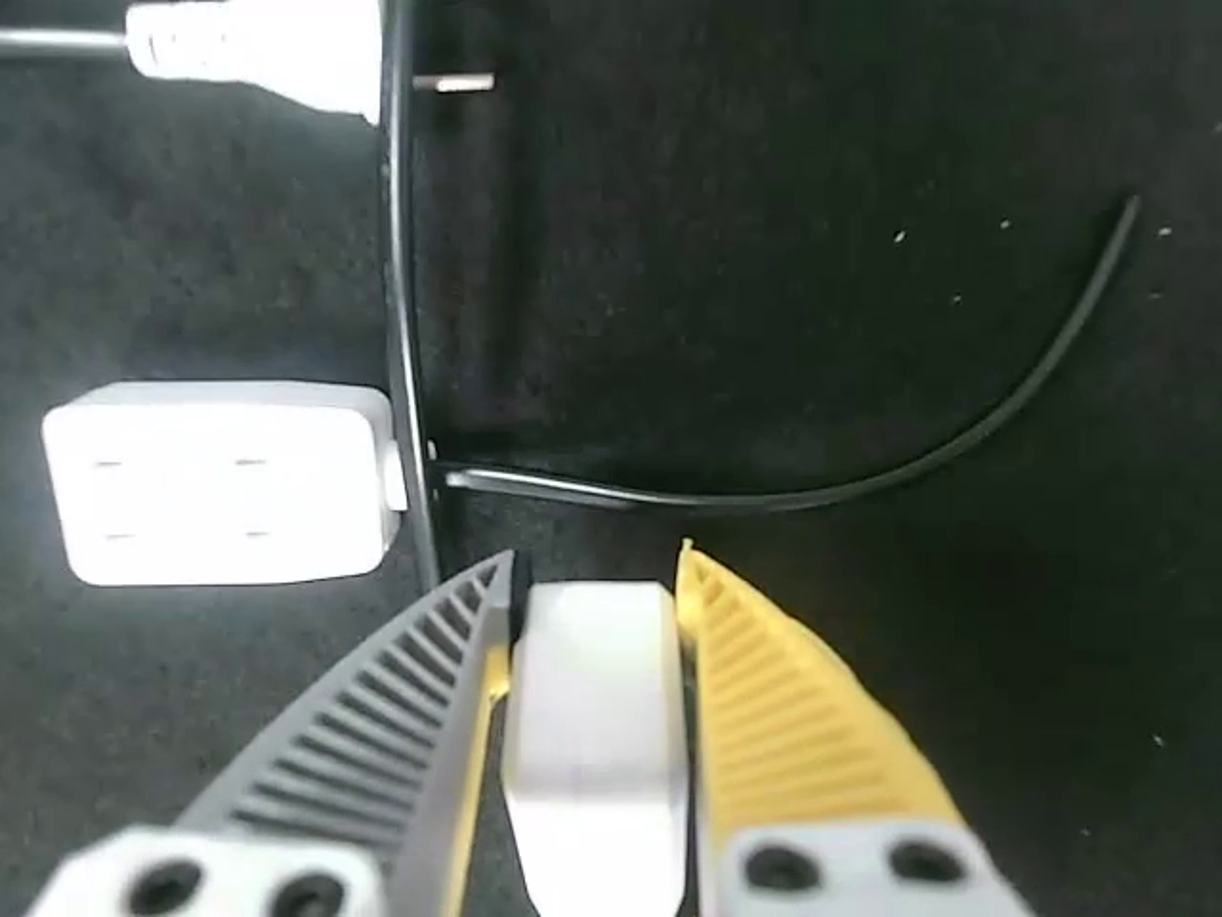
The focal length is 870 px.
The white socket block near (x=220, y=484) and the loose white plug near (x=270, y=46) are 65 millimetres apart.
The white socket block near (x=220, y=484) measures 32 millimetres across.
